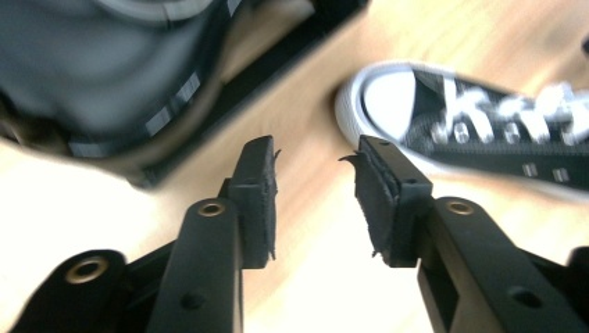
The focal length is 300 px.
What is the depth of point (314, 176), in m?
0.26
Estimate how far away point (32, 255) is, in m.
0.22
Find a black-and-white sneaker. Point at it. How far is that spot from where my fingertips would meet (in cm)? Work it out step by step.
Where the fingertips would meet: at (321, 172), depth ~ 11.2 cm
Black-and-white sneaker: at (479, 128), depth ~ 21.5 cm
Forward = object depth - fingertip depth = 21.5 - 11.2 = 10.3 cm
Right of the fingertips ~ 12.3 cm
Down from the fingertips ~ -3.0 cm
Straight-line distance = sqrt(forward**2 + right**2 + down**2) = sqrt(10.3**2 + 12.3**2 + (-3.0)**2) = 16.3 cm
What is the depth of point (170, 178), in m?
0.24
